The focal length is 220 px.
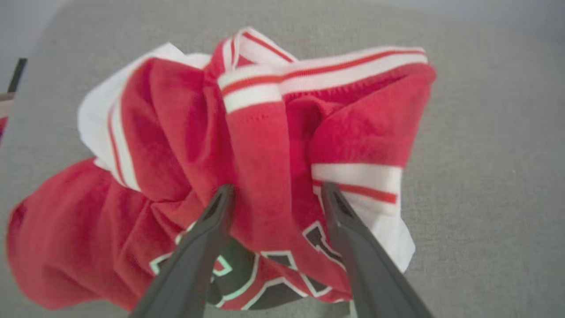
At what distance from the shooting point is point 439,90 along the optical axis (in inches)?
9.59

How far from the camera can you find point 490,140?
0.229 m

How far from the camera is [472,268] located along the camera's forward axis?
0.181 metres

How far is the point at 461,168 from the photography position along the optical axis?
0.213 m

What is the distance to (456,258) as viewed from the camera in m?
0.183

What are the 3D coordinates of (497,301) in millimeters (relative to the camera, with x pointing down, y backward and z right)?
(128, -175, 189)

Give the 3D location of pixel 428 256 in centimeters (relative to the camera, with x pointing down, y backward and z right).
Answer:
(8.8, -18.1, 12.6)

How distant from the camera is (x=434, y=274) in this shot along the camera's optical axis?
0.177m

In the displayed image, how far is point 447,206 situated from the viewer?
198mm

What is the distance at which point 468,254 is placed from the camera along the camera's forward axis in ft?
0.606

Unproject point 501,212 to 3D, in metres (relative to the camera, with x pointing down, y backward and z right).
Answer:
(0.057, -0.201, 0.214)

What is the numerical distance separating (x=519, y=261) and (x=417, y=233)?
0.350ft

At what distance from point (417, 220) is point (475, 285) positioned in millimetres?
72

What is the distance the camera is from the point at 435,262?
18.1 cm

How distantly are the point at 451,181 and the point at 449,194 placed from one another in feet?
0.046
